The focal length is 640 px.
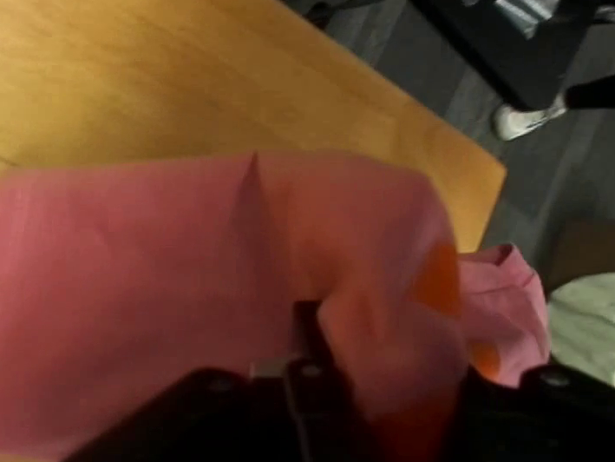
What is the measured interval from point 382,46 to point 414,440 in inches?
61.11

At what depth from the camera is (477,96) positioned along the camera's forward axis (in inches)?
69.97

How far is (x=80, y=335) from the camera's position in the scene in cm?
19.6

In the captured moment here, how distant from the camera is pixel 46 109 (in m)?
0.29

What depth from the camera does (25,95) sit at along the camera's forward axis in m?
0.28

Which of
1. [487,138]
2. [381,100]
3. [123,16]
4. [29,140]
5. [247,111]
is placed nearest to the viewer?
[29,140]

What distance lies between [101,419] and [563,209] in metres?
2.02

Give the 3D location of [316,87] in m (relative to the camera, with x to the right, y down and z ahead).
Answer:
(0.004, -0.083, 0.378)

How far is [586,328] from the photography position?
192.9cm

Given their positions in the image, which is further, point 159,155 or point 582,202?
point 582,202

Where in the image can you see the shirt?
(115, 287)

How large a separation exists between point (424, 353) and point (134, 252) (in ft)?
0.37

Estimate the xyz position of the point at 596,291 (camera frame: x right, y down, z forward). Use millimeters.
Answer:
(810, 174, 1933)

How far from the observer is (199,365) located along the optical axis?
0.20 meters

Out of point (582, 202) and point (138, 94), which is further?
point (582, 202)

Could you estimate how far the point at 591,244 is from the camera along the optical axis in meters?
2.01

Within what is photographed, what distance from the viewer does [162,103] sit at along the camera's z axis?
324 mm

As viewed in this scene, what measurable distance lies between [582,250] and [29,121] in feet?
6.46
